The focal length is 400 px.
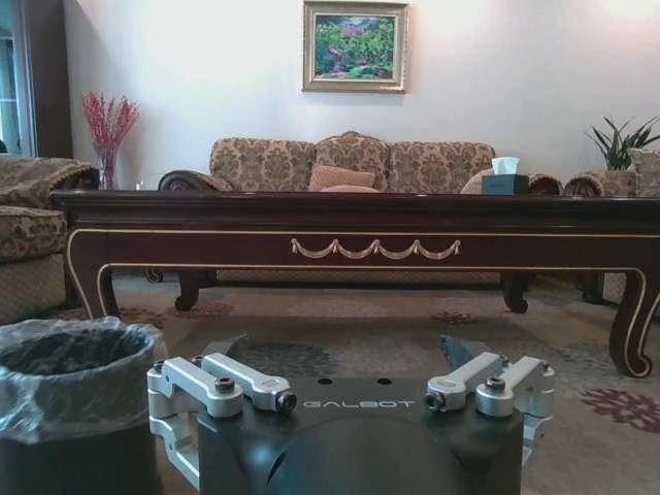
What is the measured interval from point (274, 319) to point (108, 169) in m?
2.123

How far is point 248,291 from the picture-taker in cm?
225.6

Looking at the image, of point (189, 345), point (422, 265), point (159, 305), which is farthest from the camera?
point (159, 305)

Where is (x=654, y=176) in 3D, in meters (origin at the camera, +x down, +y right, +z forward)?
(-0.346, 1.538, 1.866)

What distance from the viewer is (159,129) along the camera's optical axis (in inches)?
124.95

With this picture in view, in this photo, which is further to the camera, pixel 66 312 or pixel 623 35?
pixel 623 35

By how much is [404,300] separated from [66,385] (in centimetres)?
173.8

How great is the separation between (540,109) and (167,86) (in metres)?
2.935

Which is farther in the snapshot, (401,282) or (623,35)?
(623,35)

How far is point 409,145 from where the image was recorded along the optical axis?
2930 mm

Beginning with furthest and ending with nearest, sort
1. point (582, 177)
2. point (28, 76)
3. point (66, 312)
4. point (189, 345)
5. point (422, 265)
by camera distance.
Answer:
point (28, 76) → point (582, 177) → point (66, 312) → point (189, 345) → point (422, 265)

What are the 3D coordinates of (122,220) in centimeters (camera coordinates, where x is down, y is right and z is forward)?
(-8.2, -54.3, 107.8)

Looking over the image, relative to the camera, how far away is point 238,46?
10.184 ft

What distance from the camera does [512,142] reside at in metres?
3.179

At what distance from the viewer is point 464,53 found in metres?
3.109

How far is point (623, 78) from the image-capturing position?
3134 mm

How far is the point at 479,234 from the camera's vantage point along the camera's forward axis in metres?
1.097

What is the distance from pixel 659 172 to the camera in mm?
1862

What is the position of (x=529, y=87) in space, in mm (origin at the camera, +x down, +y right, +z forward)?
(-1284, 1604, 3136)

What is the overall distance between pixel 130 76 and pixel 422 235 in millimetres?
3009

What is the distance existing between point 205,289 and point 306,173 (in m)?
1.115

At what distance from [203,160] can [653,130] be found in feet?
11.769
